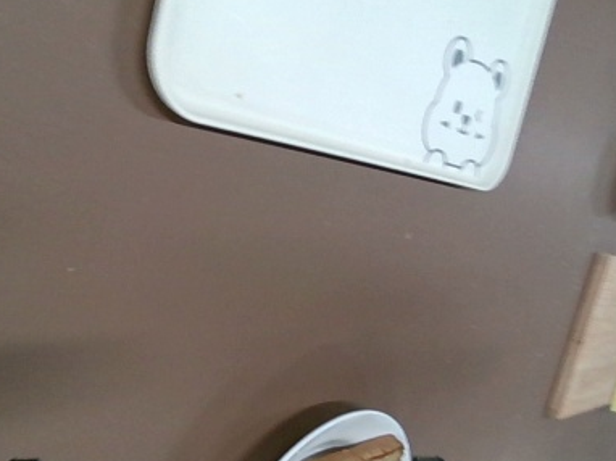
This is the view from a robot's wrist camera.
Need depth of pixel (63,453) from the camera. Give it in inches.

Depth: 12.5 in.

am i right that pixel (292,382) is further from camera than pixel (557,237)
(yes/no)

No

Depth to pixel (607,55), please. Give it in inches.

The camera is 27.8 in from pixel (607,55).

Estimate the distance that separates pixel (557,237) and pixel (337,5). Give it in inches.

About 18.4 in.

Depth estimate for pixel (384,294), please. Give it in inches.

About 19.8 in from the camera.

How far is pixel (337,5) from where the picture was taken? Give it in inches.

Its depth is about 15.0 in.

